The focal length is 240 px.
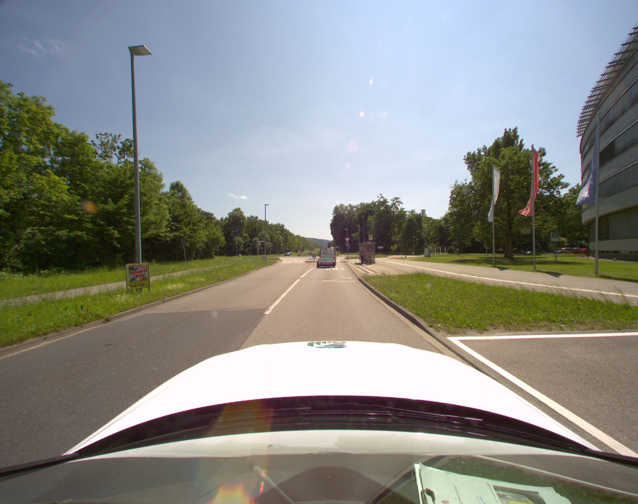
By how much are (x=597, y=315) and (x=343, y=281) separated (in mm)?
9334

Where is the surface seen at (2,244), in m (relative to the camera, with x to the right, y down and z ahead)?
(-18.13, -0.32, 13.48)

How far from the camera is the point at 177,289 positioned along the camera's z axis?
9480 millimetres

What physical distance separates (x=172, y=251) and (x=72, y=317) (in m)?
26.1

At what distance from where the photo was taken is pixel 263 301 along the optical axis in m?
7.51

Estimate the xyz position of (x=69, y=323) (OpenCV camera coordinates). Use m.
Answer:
(-5.37, 1.52, 5.06)

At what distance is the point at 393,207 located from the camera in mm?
79613

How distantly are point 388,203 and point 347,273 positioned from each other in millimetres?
64563

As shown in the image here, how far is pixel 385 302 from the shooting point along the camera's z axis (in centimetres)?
720

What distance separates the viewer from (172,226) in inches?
1085

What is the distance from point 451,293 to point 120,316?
901 centimetres

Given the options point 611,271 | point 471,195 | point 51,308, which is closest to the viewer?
point 51,308

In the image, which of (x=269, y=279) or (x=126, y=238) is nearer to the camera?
(x=269, y=279)

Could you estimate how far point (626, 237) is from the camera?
22.3 meters

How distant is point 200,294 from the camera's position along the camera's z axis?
31.2 feet

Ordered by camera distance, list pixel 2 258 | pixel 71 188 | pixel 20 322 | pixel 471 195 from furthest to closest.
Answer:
pixel 471 195
pixel 71 188
pixel 2 258
pixel 20 322

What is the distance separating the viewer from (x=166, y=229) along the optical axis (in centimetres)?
2433

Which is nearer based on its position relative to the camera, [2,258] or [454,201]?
[2,258]

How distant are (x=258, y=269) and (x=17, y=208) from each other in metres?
16.8

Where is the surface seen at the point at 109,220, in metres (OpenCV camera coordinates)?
(-17.33, -2.42, 19.31)

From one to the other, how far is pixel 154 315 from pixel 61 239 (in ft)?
53.1

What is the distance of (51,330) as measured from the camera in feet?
15.3

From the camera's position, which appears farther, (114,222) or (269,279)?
(114,222)
